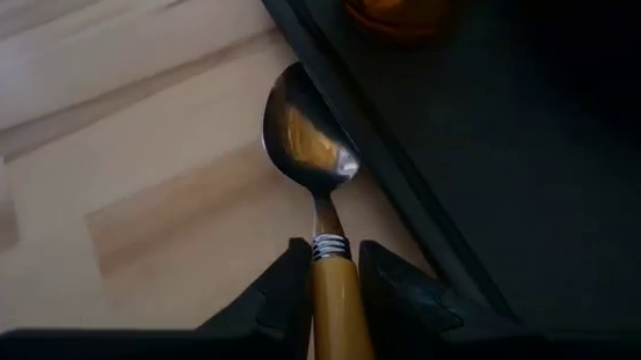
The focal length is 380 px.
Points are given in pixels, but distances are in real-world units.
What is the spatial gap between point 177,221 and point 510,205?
0.139 meters

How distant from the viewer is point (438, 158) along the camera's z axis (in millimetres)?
162

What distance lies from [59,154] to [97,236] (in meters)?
0.045

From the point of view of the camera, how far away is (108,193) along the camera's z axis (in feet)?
0.531

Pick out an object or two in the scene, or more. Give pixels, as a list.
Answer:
- spoon [321, 191]

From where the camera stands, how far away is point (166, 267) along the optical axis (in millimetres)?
153

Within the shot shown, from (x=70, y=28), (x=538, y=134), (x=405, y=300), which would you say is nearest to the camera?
(x=405, y=300)

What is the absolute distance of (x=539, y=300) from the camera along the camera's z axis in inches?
5.68

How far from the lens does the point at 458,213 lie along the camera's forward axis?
154mm

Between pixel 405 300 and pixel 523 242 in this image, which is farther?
pixel 523 242

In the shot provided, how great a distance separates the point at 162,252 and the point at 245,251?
3.5 cm

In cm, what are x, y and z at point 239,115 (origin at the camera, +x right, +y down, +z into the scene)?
(-3.8, -3.0, 17.3)

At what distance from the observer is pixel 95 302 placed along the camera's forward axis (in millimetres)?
148

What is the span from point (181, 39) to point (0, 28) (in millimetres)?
98

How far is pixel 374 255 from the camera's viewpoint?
9.2 cm

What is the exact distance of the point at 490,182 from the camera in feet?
0.520

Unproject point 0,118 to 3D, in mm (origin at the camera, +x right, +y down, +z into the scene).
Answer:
(-154, -30, 174)
